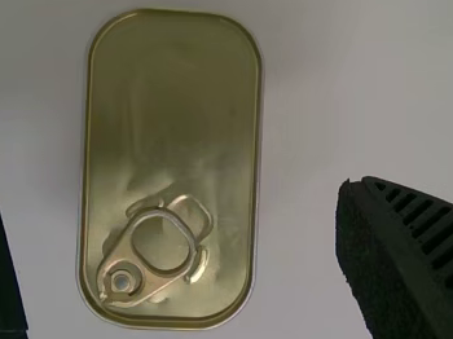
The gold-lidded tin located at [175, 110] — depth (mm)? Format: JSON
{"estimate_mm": 161}
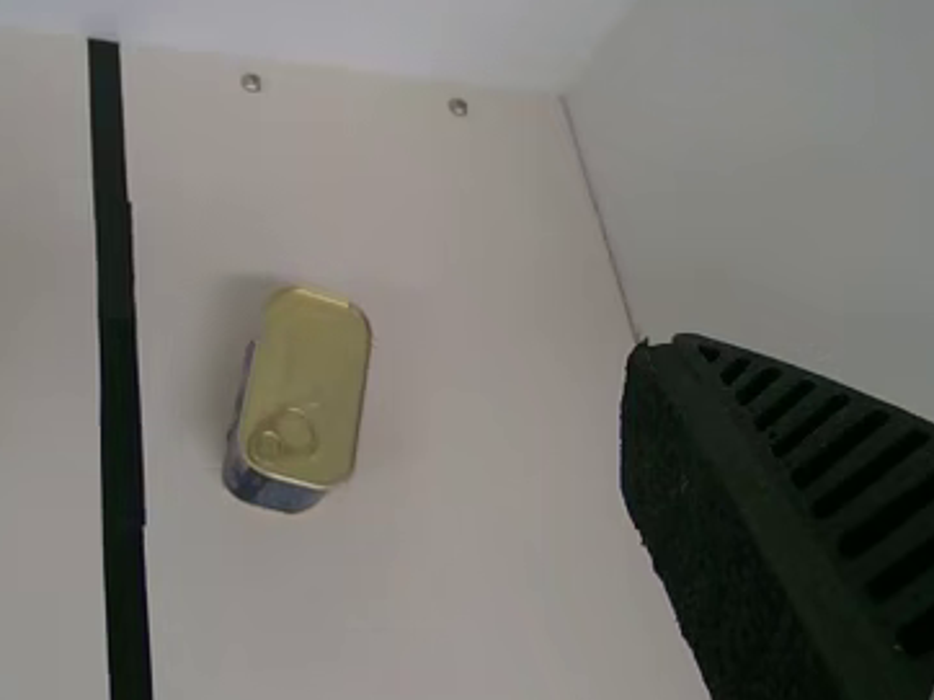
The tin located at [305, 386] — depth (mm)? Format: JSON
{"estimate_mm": 479}
